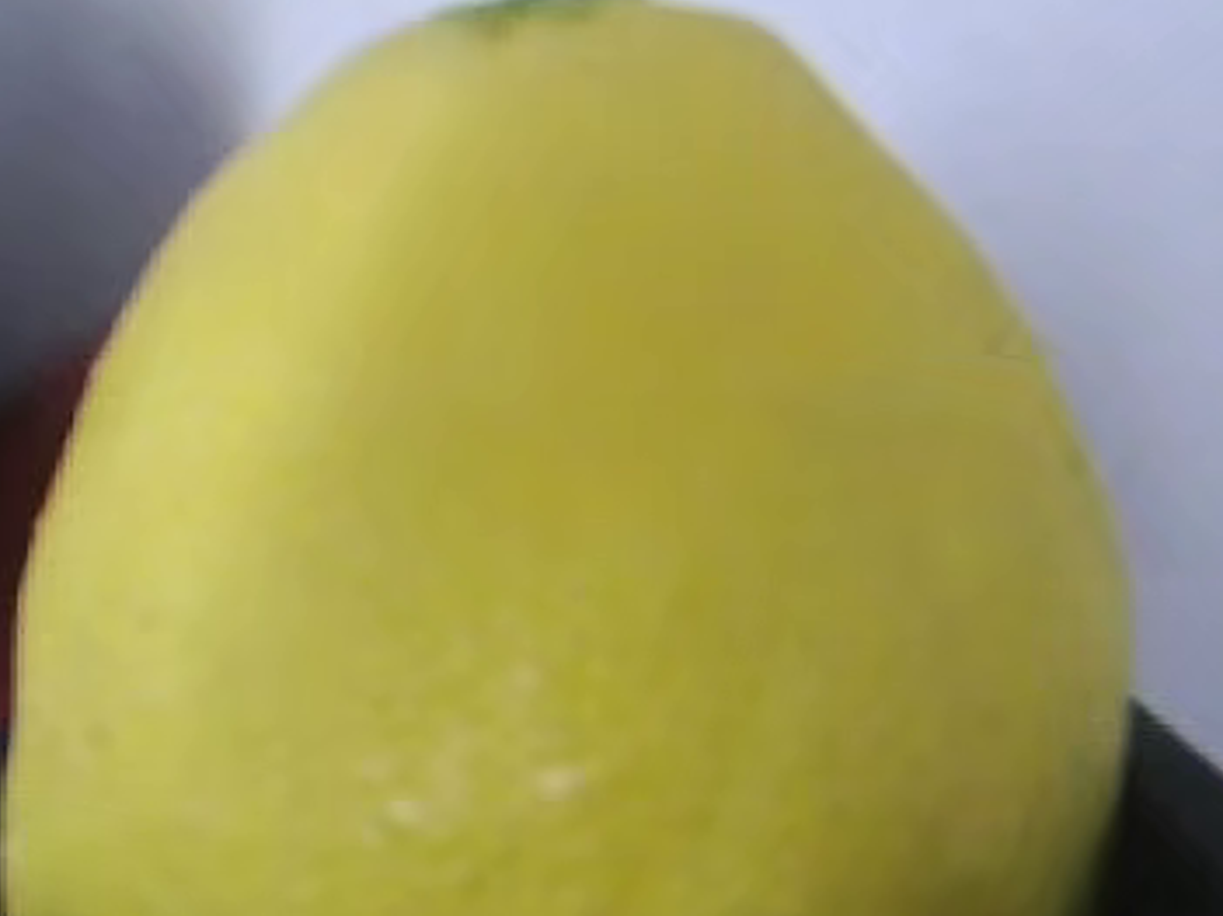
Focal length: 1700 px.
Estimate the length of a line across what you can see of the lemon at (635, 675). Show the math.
Actual size ≈ 5.8 cm
Edges: (15, 675), (1127, 675)
Size in pixels = 1127 − 15 = 1112 px
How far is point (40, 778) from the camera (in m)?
0.084
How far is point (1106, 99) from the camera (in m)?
0.213
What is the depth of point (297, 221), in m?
0.082
